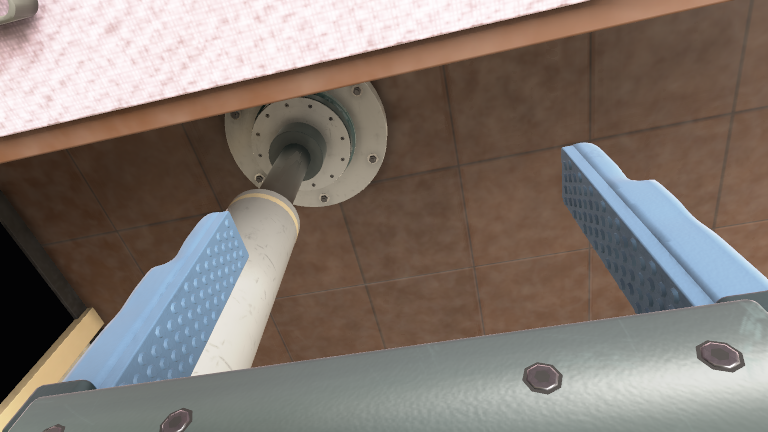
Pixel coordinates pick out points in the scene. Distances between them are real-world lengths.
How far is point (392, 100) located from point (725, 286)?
3.325 ft

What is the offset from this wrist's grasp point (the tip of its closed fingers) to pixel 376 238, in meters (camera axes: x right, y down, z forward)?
(-0.024, 0.066, 1.095)

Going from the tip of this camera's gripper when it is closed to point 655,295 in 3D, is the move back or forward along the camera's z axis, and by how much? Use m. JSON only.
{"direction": "back", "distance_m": 0.061}

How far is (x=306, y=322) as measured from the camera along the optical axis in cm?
141.6

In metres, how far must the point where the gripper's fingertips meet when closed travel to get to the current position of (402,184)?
1.012

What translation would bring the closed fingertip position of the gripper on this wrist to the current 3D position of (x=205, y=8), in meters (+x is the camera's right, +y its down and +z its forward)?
(-0.111, -0.122, 0.119)

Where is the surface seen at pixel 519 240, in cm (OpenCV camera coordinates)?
(37.3, 6.8, 123.8)

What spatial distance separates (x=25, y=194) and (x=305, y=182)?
2.618 ft

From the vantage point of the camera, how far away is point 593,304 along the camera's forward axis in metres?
1.347

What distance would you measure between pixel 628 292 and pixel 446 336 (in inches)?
54.44

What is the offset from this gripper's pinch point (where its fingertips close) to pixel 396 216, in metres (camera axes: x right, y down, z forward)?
(0.031, 0.005, 1.057)

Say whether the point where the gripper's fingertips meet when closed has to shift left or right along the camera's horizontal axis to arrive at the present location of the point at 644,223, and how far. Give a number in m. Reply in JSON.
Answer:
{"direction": "right", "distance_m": 0.054}

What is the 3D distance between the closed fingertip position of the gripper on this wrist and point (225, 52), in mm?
195

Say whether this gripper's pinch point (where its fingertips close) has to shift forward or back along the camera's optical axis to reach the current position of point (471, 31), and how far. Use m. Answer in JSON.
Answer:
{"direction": "forward", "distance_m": 0.129}

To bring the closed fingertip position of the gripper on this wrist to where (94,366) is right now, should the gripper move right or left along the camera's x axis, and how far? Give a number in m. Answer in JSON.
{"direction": "left", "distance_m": 0.066}

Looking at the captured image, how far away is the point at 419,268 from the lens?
1296mm

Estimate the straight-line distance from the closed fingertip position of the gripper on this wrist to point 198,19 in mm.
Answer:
205

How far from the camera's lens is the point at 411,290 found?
4.391ft

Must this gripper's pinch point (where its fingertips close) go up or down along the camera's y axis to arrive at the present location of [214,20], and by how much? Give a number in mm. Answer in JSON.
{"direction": "up", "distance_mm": 116}

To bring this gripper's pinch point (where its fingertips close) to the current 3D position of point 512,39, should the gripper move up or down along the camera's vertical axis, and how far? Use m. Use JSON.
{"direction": "up", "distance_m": 0.108}
